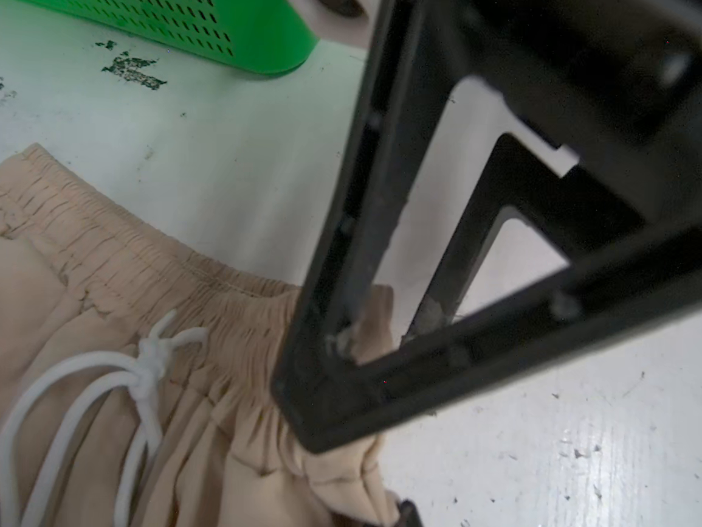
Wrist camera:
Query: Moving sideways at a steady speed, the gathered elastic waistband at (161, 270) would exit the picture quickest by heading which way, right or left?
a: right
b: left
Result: b
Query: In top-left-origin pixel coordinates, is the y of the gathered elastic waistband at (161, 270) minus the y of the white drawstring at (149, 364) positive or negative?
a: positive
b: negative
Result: b
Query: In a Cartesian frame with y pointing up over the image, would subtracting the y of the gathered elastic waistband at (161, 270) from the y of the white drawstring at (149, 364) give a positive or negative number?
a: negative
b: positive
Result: a
